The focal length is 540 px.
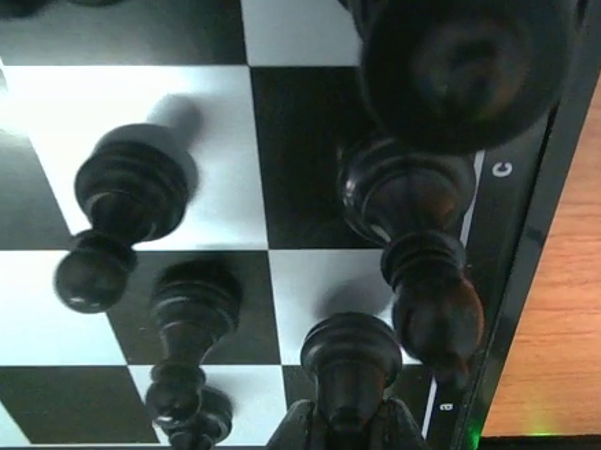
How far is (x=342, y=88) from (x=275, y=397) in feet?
0.240

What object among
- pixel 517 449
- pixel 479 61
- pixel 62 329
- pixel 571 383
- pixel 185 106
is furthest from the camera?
pixel 517 449

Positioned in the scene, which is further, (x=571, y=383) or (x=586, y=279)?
(x=571, y=383)

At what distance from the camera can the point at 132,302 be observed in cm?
10.0

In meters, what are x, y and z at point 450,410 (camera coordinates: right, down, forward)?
(0.034, 0.043, 0.119)

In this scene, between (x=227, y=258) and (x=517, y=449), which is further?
(x=517, y=449)

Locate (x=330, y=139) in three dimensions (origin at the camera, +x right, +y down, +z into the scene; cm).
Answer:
(0.4, -1.2, 7.6)

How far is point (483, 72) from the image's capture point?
0.029 meters

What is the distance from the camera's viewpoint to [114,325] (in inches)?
4.10

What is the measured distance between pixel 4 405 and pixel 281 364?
64mm

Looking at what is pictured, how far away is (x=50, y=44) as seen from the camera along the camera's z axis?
70mm

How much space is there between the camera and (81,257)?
0.066m

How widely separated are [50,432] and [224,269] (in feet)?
0.237

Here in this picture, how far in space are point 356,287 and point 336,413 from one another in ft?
0.073

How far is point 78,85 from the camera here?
0.073 m

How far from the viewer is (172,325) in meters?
0.090

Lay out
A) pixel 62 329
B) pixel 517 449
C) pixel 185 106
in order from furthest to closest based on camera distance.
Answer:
pixel 517 449 > pixel 62 329 > pixel 185 106

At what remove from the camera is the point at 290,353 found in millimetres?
107

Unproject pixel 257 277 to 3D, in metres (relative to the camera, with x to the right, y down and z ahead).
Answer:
(-0.007, 0.009, 0.094)

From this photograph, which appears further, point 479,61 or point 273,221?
point 273,221

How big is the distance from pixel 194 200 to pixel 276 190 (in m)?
0.013

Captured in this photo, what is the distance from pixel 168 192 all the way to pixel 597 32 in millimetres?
61

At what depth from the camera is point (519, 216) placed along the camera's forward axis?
0.275ft
